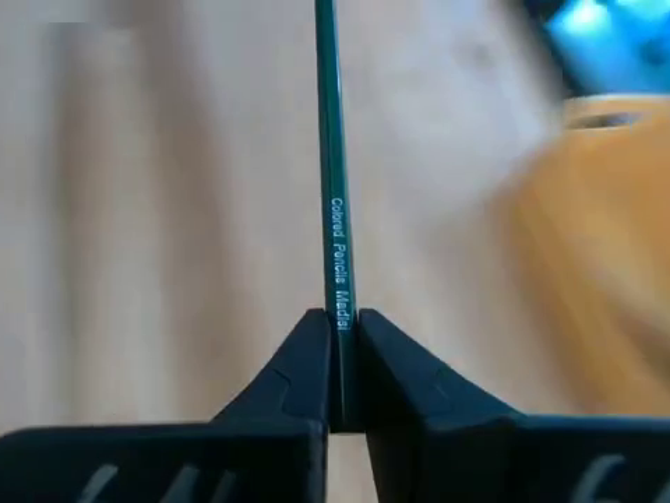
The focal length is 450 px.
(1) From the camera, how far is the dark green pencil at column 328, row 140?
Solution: Around 11.4 centimeters
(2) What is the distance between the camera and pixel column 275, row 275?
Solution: Around 23.6 centimeters
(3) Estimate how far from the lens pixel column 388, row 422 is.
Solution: Around 7.1 centimeters
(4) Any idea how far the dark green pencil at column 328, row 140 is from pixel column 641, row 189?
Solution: Around 33.5 centimeters
